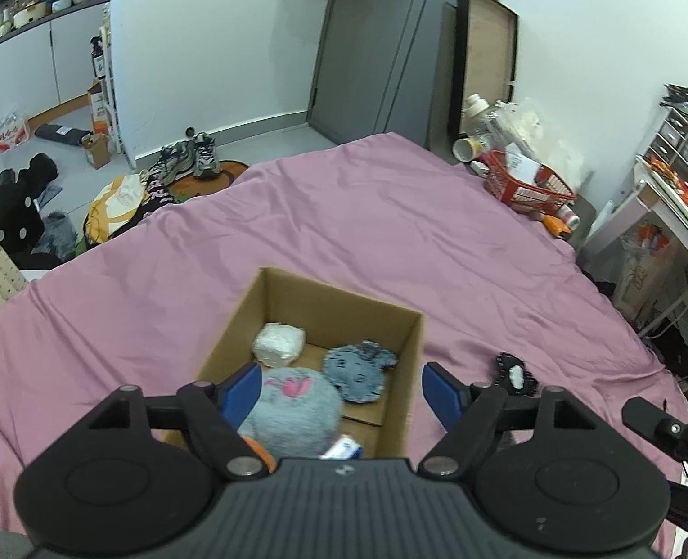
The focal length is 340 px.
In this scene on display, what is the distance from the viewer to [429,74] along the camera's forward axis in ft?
3.389

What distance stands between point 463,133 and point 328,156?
388mm

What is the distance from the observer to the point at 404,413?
0.734 feet

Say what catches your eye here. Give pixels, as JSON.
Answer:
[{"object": "cardboard box", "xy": [406, 370]}]

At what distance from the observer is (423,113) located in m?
1.136

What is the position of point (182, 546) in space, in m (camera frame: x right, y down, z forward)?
(-0.025, 0.041, 0.035)

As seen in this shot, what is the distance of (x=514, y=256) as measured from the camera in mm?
496

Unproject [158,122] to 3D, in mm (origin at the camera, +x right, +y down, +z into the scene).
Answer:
(-737, -631, 1076)

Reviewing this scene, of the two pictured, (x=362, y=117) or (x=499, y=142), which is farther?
(x=362, y=117)

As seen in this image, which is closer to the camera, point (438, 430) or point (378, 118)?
point (438, 430)

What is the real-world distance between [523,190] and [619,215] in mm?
212

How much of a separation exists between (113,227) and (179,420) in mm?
945

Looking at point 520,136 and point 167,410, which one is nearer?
point 167,410

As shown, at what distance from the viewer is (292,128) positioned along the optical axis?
1560mm

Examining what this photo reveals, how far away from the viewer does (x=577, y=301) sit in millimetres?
453

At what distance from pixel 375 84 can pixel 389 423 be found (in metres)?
1.346

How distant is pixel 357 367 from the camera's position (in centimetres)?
30.9

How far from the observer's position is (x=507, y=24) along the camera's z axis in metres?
0.684
